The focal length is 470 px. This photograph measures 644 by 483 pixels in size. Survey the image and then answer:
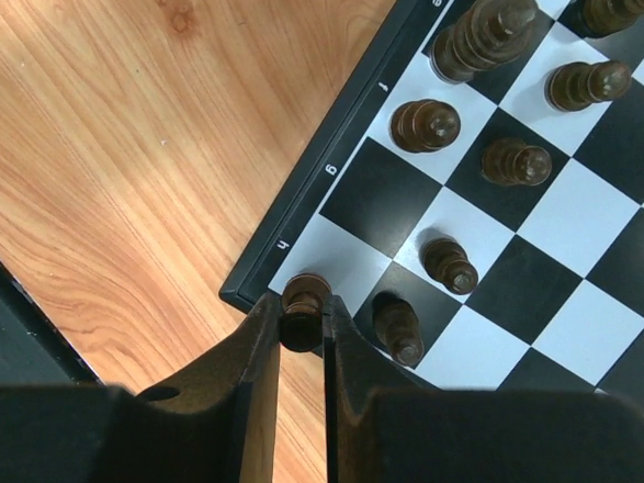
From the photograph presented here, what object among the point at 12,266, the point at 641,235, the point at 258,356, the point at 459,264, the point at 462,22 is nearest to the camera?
the point at 258,356

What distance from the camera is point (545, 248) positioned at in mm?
168

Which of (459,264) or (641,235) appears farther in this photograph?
(641,235)

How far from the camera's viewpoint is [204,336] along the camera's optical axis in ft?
0.636

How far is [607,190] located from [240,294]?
13.5 cm

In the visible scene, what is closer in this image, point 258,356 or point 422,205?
point 258,356

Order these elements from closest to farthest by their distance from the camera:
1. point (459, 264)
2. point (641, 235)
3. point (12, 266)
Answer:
point (459, 264), point (641, 235), point (12, 266)

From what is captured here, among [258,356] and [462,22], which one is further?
[462,22]

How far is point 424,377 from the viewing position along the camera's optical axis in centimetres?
18.0

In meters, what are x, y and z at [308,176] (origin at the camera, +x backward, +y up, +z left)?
(-0.163, 0.022, 0.004)

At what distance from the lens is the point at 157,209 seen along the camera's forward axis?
182mm

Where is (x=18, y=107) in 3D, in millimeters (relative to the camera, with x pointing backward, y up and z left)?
(-174, 50, 113)

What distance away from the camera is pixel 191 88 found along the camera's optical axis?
173mm

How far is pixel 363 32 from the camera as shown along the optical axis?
6.63 inches

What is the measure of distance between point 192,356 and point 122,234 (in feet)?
0.188

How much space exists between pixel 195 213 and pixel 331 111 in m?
0.066

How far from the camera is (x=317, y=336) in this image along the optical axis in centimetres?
13.3

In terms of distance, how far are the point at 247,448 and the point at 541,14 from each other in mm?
155

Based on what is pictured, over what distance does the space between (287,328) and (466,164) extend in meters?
0.084

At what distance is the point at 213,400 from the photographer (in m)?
0.068

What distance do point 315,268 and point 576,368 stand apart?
10.7 cm

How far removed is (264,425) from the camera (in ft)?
0.302

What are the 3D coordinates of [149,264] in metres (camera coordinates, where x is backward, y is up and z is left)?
(-0.187, -0.009, 0.068)
